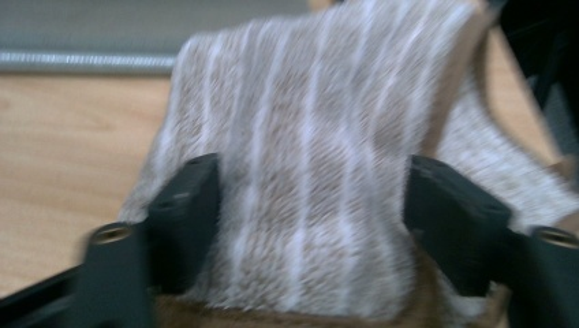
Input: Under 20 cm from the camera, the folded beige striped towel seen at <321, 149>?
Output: yes
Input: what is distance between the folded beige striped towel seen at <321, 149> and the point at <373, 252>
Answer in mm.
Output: Looks like 35 mm.
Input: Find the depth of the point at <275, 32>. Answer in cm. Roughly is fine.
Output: 11 cm from the camera.
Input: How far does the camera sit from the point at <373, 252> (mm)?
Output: It's roughly 89 mm from the lens.
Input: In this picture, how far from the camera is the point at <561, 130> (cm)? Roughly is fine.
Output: Looks like 104 cm.
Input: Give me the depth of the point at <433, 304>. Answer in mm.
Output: The camera is 87 mm from the point at <433, 304>.
